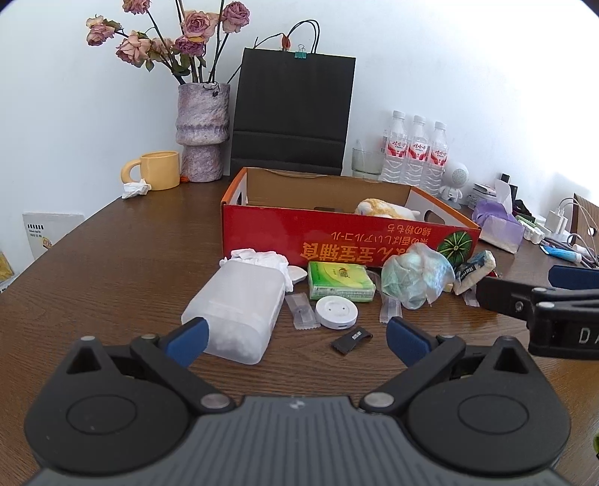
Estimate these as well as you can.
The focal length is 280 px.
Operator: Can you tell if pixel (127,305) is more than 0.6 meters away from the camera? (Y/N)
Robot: N
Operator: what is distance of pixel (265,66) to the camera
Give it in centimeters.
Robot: Looks like 51.9 centimeters.
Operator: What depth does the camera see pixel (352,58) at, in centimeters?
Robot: About 49.6 centimeters from the camera.
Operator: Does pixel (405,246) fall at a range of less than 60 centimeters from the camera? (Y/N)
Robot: Y
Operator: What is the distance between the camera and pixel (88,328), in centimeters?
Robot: Estimated at 19.9 centimeters.
